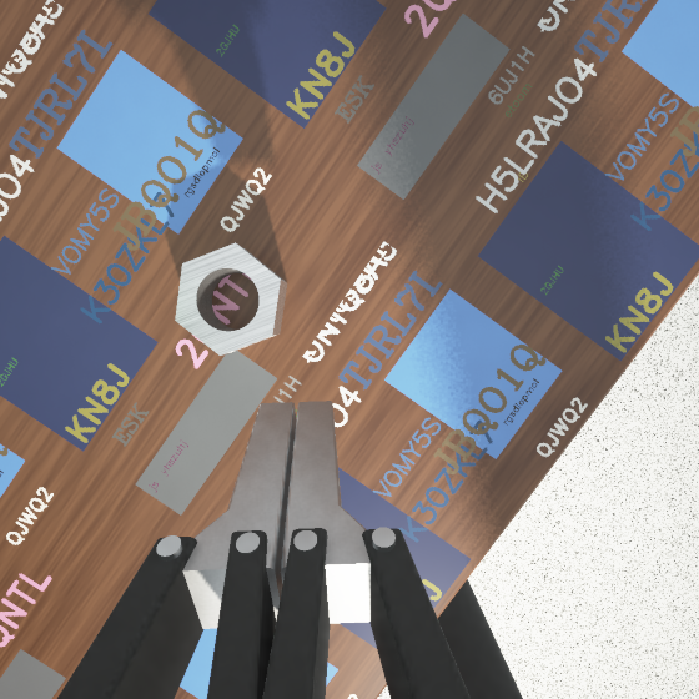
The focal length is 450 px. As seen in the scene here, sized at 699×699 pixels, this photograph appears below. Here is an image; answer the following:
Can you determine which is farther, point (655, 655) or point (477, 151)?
point (655, 655)

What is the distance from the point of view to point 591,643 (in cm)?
112.4

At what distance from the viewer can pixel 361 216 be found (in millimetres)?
193

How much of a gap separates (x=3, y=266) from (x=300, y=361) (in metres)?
0.13

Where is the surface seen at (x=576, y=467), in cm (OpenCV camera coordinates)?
(55.1, 28.7, 109.1)

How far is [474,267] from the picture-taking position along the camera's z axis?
0.20m

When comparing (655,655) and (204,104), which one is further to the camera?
(655,655)

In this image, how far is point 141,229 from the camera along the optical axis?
0.631 ft

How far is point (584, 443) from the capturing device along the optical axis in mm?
1087

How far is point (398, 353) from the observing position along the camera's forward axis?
0.20 meters

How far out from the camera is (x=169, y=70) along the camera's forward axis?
188 millimetres

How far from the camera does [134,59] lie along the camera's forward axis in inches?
7.38

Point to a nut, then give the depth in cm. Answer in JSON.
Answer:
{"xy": [202, 290], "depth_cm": 18.0}

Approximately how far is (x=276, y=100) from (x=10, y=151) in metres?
0.12

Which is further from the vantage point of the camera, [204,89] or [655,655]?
[655,655]

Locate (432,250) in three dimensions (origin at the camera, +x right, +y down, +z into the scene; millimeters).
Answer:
(36, -43, 194)

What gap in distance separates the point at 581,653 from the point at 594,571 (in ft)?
0.71

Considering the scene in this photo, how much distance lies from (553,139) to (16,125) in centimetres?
22.7
